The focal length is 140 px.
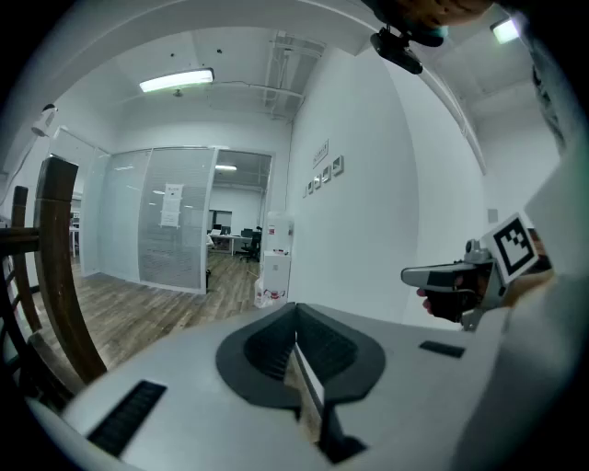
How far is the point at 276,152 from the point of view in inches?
85.20

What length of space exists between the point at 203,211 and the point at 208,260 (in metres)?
2.771

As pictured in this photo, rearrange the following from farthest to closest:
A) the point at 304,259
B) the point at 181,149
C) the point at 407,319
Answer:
the point at 181,149 → the point at 304,259 → the point at 407,319

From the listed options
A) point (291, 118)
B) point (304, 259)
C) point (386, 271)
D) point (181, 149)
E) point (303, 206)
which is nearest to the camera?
point (386, 271)

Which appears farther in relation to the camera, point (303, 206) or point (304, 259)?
point (303, 206)

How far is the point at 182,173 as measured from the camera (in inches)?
70.73

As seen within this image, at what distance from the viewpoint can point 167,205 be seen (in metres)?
1.757

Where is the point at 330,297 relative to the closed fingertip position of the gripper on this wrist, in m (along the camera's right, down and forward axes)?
(0.187, 0.274, 0.566)

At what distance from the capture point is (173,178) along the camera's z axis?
1758 mm

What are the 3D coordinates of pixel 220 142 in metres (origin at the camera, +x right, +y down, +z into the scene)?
(-1.227, -1.567, 1.927)

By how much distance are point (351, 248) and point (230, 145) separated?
2467 mm

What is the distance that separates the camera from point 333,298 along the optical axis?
25.49 inches

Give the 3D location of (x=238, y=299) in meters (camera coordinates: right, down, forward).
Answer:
(-0.861, 1.020, 2.001)

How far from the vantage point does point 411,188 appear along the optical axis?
30.3cm

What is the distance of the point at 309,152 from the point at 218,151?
170.5cm

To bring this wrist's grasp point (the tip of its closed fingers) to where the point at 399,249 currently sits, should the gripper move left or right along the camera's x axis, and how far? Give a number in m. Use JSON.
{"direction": "right", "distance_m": 0.294}

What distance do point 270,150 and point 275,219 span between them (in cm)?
146.2

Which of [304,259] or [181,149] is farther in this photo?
[181,149]

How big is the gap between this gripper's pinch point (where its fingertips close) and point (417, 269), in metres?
0.167

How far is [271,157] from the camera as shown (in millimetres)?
2211

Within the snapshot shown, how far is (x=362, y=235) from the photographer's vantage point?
0.504m

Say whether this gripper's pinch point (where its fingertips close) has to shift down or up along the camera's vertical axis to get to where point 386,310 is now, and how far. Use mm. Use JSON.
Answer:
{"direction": "down", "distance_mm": 178}

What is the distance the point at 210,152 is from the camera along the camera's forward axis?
1.899m

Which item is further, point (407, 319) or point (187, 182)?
point (187, 182)

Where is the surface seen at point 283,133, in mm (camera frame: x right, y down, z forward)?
(-171, -1831, 2184)

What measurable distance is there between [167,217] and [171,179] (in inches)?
24.53

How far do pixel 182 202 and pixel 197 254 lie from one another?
85.3 cm
